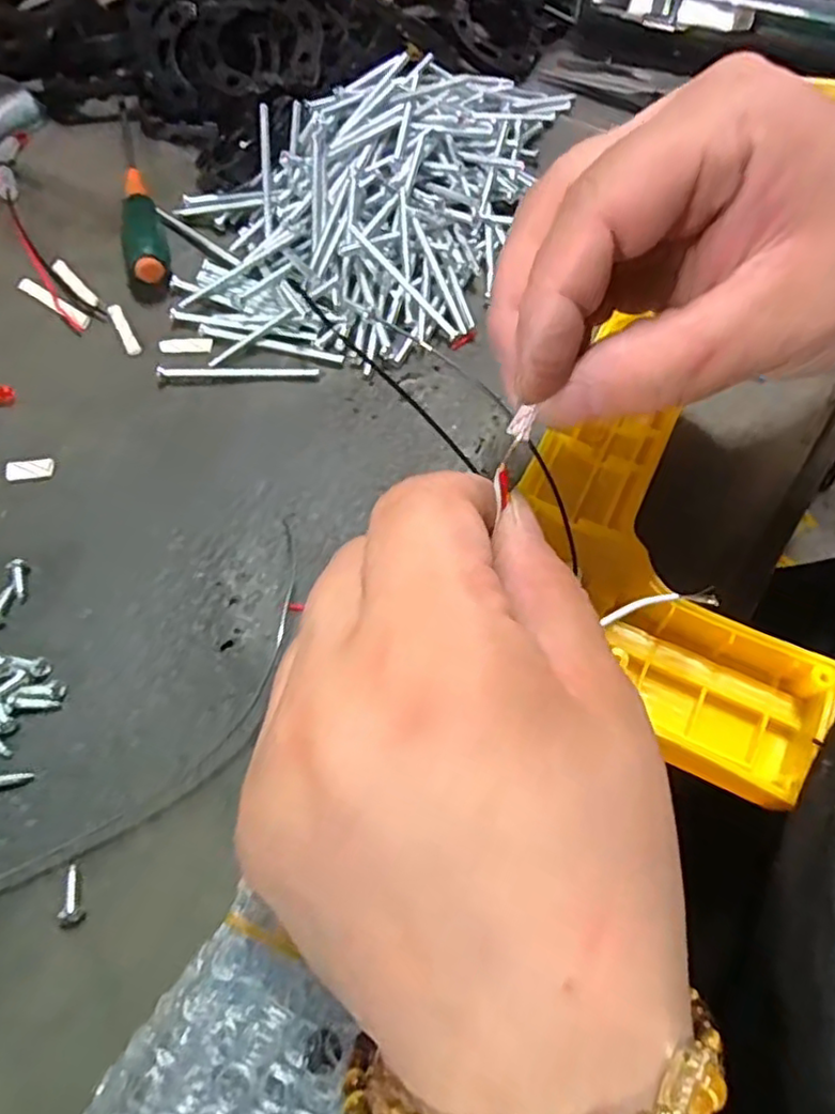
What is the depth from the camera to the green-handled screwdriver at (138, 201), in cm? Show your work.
Edges: (120, 102), (158, 297)
Physical span parallel to the image plane ≈ 9.1 cm
Apparent span = √((158 - 120)² + (297 - 102)²) = 199 px
Focal length ≈ 690 px
Distance = focal length × physical span / apparent span = 690 × 9.1 / 199 = 31.6 cm
